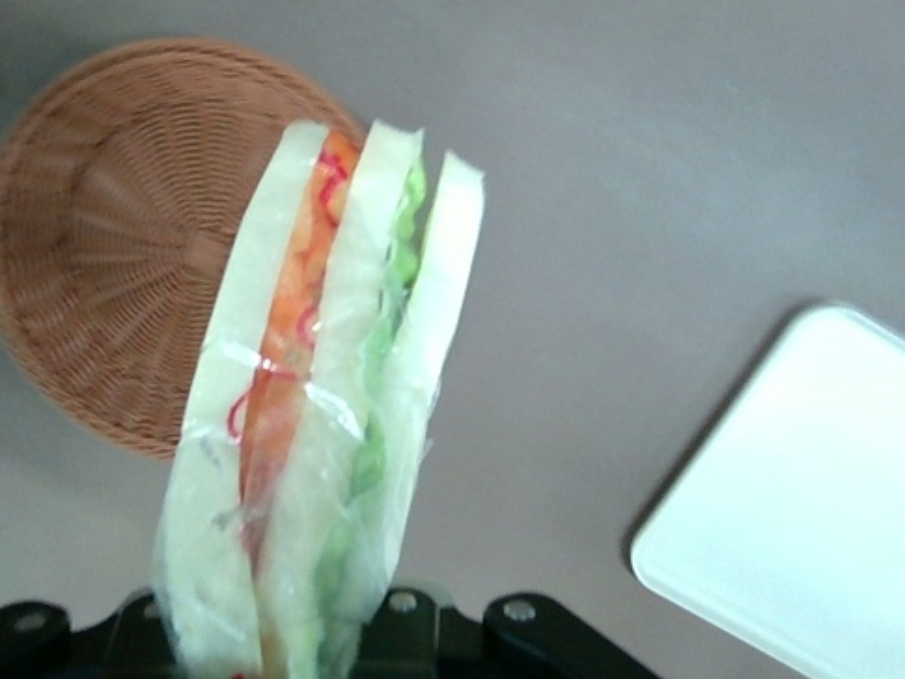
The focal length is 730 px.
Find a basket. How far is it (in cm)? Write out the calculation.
Pixel: (122, 243)
Edges: (37, 383), (240, 48)
Size in pixels = √((240 - 37)² + (383 - 48)²) = 392 px
Real size ≈ 27.5 cm
Distance = focal length × real size / size in pixels = 730 × 27.5 / 392 = 51.2 cm
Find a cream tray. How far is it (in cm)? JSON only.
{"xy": [840, 534], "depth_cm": 56.0}
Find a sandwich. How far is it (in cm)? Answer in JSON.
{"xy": [327, 401], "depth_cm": 12.1}
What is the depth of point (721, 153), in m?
0.510
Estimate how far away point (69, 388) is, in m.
0.519
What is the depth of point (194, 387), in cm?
12.3
